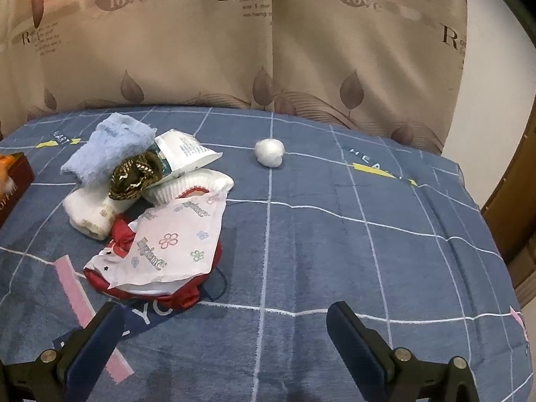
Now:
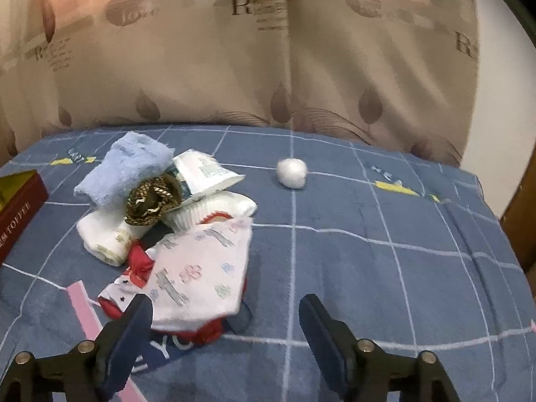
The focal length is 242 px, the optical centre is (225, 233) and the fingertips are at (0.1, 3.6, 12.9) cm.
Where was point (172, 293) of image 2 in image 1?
[152, 259]
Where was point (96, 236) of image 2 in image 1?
[82, 212]
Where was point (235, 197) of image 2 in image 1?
[213, 174]
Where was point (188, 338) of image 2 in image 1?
[167, 304]
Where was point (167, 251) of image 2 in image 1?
[147, 222]
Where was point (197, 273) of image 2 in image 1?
[175, 240]
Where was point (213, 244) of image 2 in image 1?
[190, 215]
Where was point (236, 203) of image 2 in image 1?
[215, 179]
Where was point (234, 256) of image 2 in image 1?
[209, 225]
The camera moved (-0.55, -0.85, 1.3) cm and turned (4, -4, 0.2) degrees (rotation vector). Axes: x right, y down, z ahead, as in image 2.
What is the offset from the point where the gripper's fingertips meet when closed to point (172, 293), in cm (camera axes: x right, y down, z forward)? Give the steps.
Match in image 1: (152, 259)
Lens distortion: too large to triangulate
Depth by eye ~ 14.1 cm
Right of the camera ~ -3.2 cm
Down from the camera ~ 3.6 cm
From the fingertips = (right, down, depth) - fingertips = (-3.2, 3.6, 14.1) - (0.1, 3.6, 12.9) = (-3.3, 0.0, 1.2) cm
Would closing now pinch that exact spot? maybe
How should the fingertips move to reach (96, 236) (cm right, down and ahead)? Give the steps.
Match in image 1: (82, 212)
Lens distortion: too large to triangulate
Depth by eye ~ 20.8 cm
Right of the camera ~ -12.4 cm
Down from the camera ~ 0.2 cm
From the fingertips = (right, down, depth) - fingertips = (-12.4, 0.2, 20.8) - (0.1, 3.6, 12.9) = (-12.5, -3.4, 7.9) cm
Would closing now pinch that exact spot? no
